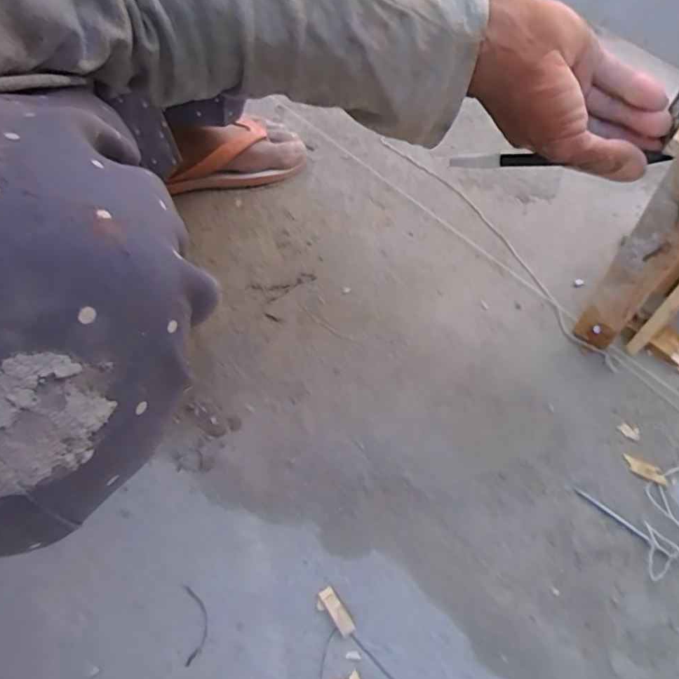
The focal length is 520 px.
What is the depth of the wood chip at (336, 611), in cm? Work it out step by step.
Endpoints: (320, 590), (349, 634)
Real size ~ 3.7 cm
Size in the image = sqrt((349 - 320)**2 + (634 - 590)**2) = 53 px
Distance from the camera = focal length * real size / size in the image = 520 * 3.7 / 53 = 36.3 cm
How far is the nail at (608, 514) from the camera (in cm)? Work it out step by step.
Endpoints: (574, 488), (650, 542)
Real size ~ 7.0 cm
Size in the image = sqrt((650 - 574)**2 + (542 - 488)**2) = 93 px
Distance from the camera = focal length * real size / size in the image = 520 * 7.0 / 93 = 39.1 cm
